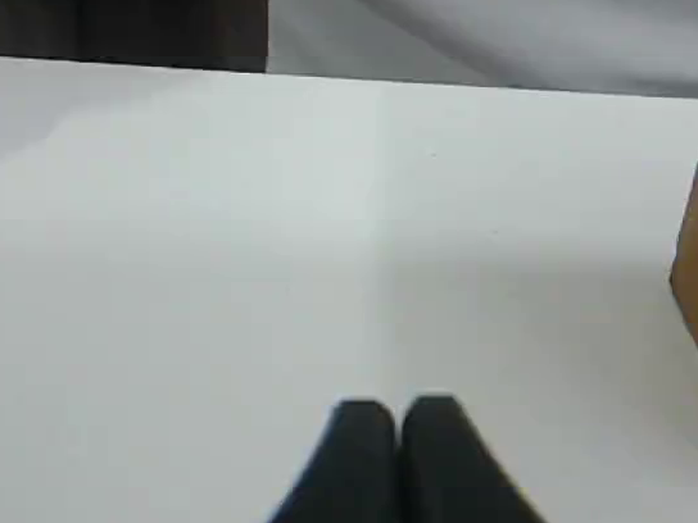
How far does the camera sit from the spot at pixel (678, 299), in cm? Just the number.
48.6
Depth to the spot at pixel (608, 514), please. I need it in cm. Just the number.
37.6
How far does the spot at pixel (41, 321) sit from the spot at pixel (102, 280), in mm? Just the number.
36
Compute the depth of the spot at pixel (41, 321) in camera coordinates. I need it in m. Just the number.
0.449
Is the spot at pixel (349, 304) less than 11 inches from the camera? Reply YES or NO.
NO
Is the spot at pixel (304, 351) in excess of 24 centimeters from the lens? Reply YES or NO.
YES
